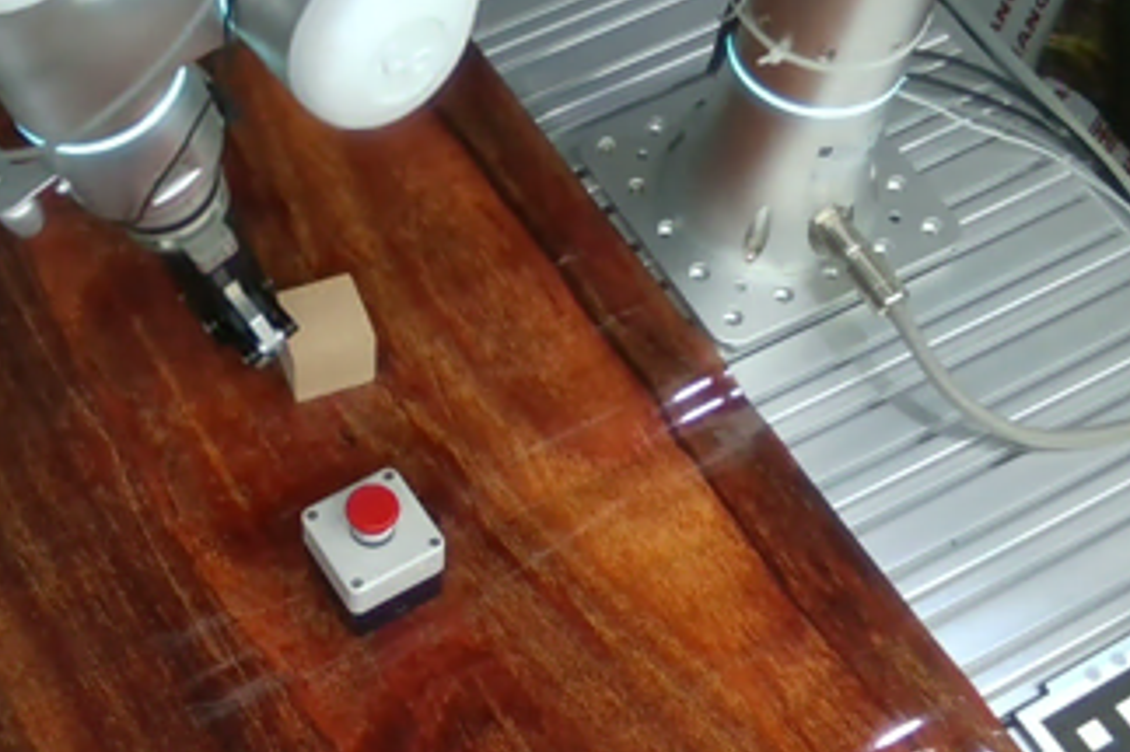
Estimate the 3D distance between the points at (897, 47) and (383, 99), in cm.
44.2
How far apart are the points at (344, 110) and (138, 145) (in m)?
0.14
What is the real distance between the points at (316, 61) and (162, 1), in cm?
9.2
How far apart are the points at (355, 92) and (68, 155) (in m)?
0.19
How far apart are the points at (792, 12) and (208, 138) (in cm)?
39.5
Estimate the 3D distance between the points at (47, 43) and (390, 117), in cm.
16.6
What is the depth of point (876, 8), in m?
1.00
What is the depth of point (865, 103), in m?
1.08
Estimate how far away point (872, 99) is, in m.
1.08
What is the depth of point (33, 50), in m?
0.77
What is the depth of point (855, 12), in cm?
100.3
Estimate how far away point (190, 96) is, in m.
0.87
